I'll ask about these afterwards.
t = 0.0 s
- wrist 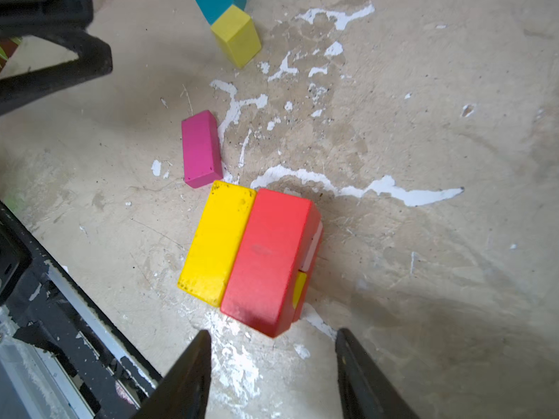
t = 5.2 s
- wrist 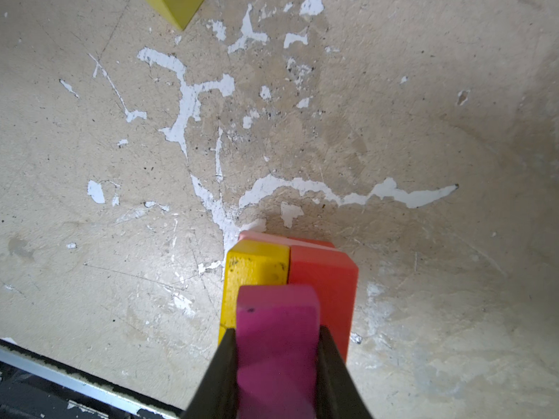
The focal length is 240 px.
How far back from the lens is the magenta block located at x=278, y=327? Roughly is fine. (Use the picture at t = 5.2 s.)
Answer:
I'd estimate 8 centimetres.
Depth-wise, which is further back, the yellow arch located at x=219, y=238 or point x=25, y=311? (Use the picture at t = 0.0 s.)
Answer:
Farther: point x=25, y=311
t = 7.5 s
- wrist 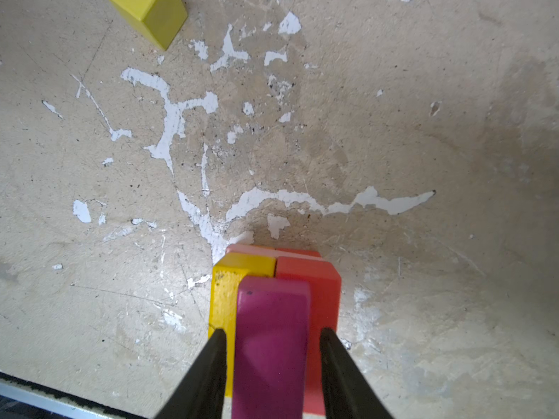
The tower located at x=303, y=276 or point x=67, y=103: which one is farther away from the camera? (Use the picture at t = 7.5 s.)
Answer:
Probably point x=67, y=103.
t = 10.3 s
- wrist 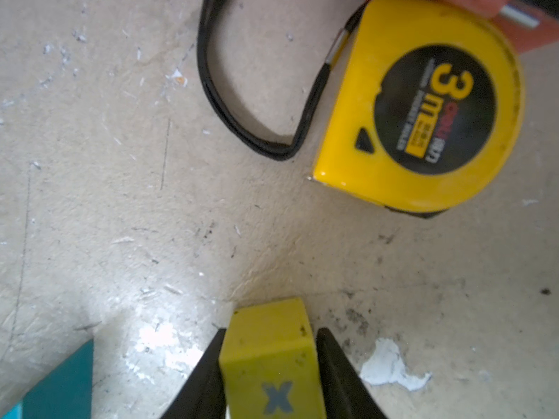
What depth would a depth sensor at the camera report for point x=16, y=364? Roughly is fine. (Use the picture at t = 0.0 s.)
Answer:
The camera is 21 centimetres from point x=16, y=364.
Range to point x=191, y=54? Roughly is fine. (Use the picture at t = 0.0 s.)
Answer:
Estimated at 26 centimetres.
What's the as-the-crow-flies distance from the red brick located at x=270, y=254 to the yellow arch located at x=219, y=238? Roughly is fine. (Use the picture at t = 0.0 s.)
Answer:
Somewhere around 3 centimetres.
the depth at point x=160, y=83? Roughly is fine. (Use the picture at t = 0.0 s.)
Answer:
The camera is 26 centimetres from point x=160, y=83.
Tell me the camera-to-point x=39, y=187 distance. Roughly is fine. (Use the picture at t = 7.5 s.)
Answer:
17 centimetres.
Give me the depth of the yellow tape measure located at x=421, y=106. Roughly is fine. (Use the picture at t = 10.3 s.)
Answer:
7 centimetres from the camera.
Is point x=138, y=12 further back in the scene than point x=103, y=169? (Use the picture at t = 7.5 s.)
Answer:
No
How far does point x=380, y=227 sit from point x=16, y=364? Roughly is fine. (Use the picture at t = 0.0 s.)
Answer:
I'd say 33 centimetres.
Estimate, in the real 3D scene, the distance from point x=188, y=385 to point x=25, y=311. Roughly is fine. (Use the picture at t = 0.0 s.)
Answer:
I'd say 28 centimetres.
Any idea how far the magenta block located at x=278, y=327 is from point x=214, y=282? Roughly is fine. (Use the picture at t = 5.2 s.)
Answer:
Close to 10 centimetres.
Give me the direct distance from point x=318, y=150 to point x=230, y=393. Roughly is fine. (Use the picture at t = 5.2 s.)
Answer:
Somewhere around 13 centimetres.
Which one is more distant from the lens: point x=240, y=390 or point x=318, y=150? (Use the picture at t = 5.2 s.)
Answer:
Point x=318, y=150.
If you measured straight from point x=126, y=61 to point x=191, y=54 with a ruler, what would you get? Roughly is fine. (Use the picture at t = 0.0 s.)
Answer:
Somewhere around 10 centimetres.
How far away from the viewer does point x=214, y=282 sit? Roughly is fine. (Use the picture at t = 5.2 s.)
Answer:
Roughly 17 centimetres from the viewpoint.
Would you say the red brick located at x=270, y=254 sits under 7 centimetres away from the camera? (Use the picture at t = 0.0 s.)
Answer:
No
